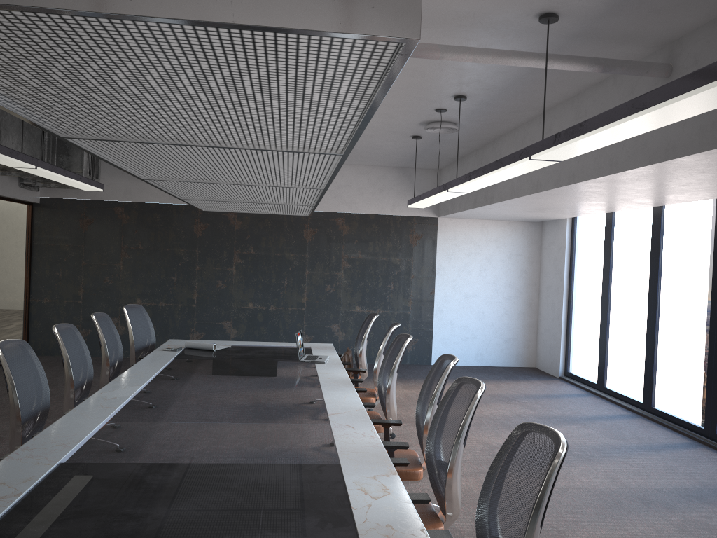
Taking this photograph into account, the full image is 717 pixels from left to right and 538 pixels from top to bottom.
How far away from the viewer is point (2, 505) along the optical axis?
8.09 feet

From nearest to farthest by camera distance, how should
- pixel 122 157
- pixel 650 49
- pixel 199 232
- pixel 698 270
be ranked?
1. pixel 122 157
2. pixel 650 49
3. pixel 698 270
4. pixel 199 232

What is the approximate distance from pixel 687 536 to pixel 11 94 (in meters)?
4.68

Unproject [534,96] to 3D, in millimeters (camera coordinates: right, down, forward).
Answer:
(1626, -1593, 5733)

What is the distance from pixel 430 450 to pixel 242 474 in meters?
1.09

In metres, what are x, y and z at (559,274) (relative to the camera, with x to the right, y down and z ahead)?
(3.26, 0.10, 10.10)

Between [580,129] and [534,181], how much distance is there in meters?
3.38

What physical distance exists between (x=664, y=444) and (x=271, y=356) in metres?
4.16

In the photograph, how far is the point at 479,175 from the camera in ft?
16.1

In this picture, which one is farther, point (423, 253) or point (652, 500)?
point (423, 253)

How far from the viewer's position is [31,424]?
4.00 meters

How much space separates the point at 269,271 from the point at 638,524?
7.12 meters

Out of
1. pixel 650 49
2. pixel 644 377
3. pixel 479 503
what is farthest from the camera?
pixel 644 377

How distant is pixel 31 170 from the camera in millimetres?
5591

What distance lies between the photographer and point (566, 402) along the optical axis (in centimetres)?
820

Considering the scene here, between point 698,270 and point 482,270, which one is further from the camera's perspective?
point 482,270

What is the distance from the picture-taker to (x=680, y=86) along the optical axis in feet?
7.84

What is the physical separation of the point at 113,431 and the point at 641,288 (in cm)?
668

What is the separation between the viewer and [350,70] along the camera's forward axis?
1731 mm

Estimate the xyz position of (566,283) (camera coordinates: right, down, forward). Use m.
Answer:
(3.32, 0.23, 9.92)

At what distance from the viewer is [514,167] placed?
13.8 ft

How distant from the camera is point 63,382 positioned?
813 centimetres

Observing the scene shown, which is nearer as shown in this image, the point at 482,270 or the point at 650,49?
the point at 650,49
